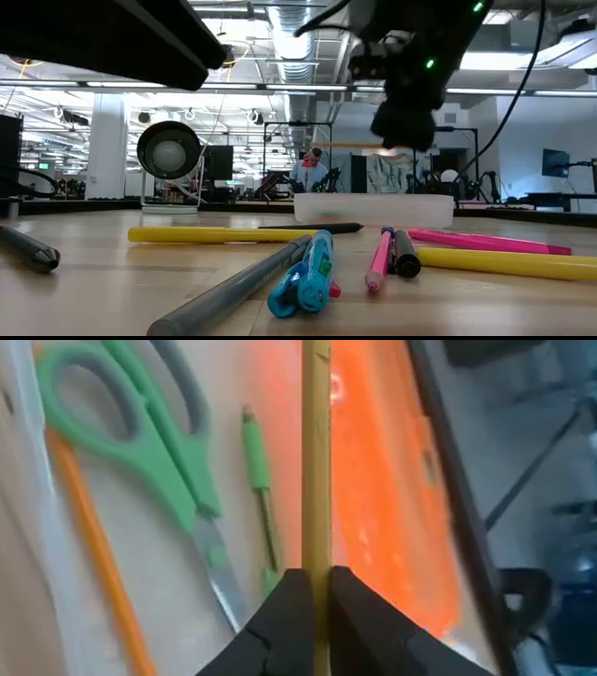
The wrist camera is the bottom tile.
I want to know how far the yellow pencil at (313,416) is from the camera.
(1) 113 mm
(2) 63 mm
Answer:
(1) 113 mm
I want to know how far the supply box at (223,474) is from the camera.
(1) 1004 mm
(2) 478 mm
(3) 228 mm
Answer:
(3) 228 mm
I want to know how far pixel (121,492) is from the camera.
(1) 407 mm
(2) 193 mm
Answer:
(2) 193 mm
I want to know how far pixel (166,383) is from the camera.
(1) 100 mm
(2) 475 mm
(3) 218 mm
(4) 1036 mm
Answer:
(3) 218 mm
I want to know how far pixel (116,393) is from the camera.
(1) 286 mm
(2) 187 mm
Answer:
(2) 187 mm
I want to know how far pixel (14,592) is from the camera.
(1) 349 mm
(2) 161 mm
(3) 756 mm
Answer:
(2) 161 mm
